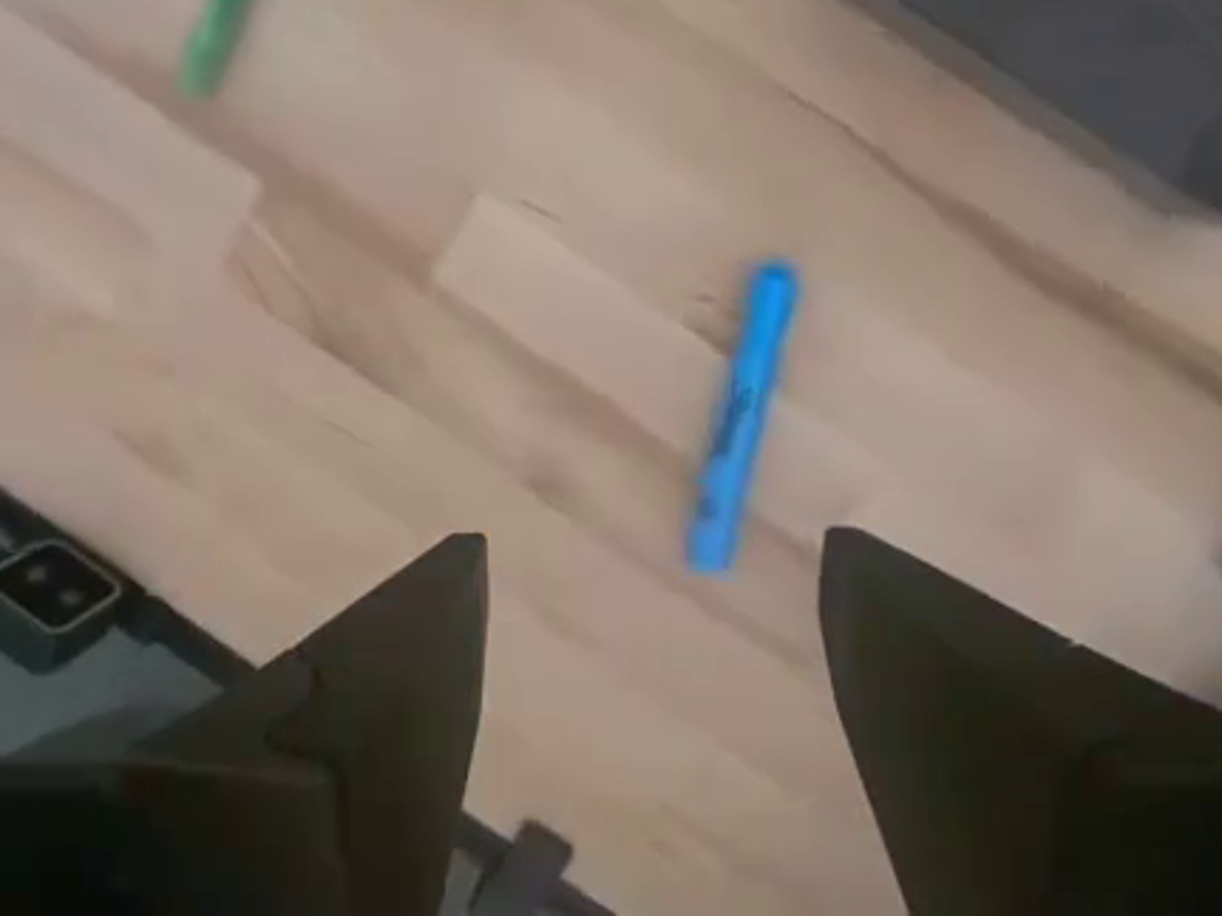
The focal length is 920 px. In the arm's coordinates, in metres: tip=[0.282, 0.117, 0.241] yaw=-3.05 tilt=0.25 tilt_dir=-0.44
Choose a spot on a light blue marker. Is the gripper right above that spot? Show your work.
Light blue marker: at (755, 375)
Going straight down, the gripper lands at: (744, 311)
Offset right in the picture ≈ 0.005 m
Offset up in the picture ≈ -0.024 m
Picture right, in the arm's axes = (cos(yaw), sin(yaw)) = (cos(-3.05), sin(-3.05)) = (-0.996, -0.091)
Picture up, in the arm's axes = (-sin(yaw), cos(yaw)) = (0.091, -0.996)
Move = offset right × picture right + offset up × picture up = 0.005 × (-0.996, -0.091) + (-0.024) × (0.091, -0.996) = (-0.007, 0.023) m
New position = tip + move = (0.282, 0.117) + (-0.007, 0.023) = (0.275, 0.140) m
Distance to move = √((-0.007)² + 0.023²) = 0.024 m
Lined up (within 0.02 m)? 0.024 ≥ 0.02, so no
